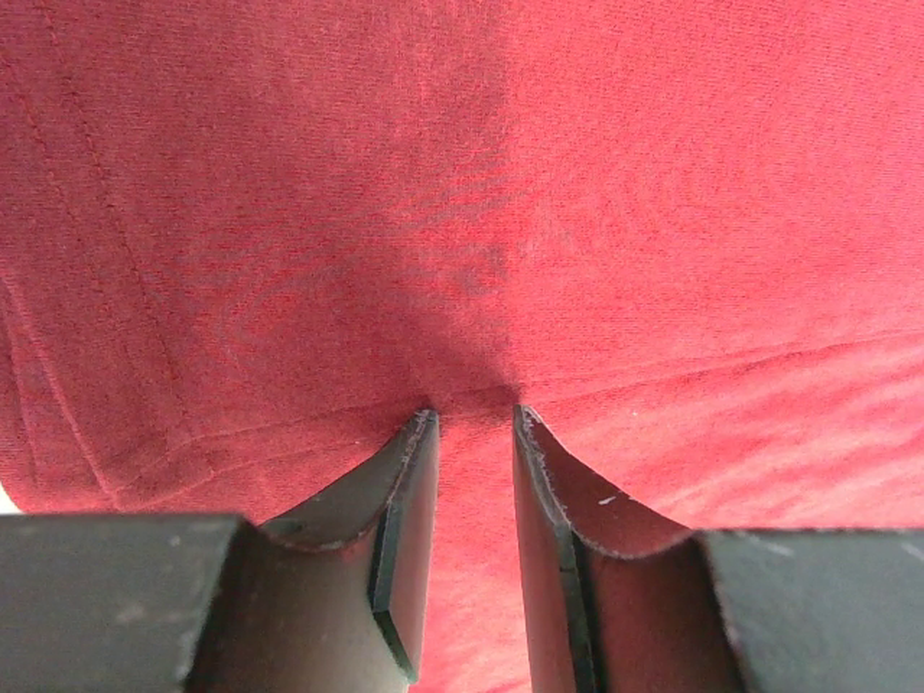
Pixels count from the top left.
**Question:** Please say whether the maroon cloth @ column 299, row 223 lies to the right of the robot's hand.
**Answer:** Nope

